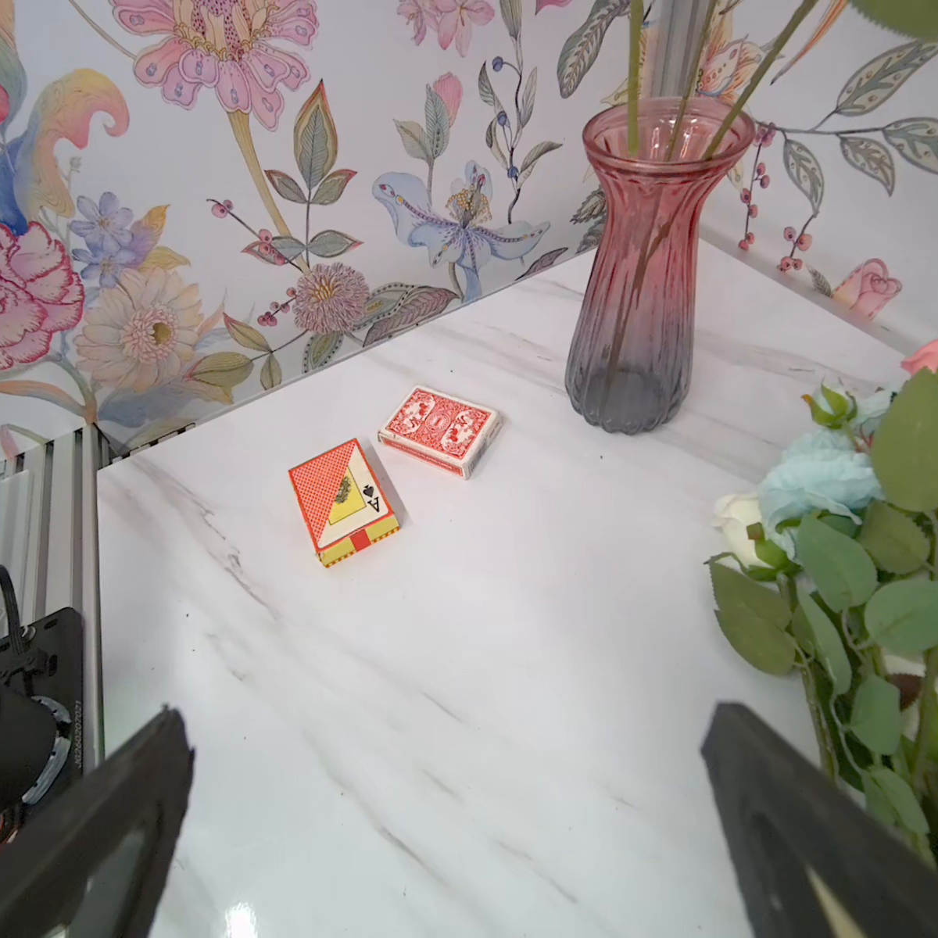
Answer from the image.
To avoid the long green stem at (730,119), the gripper should sidestep left.
Sideways direction for the vase at (636,324) to reach alignment with the gripper, in image terms: left.
Vertical direction in the photo, the vase at (636,324) to the long green stem at (730,119): up.
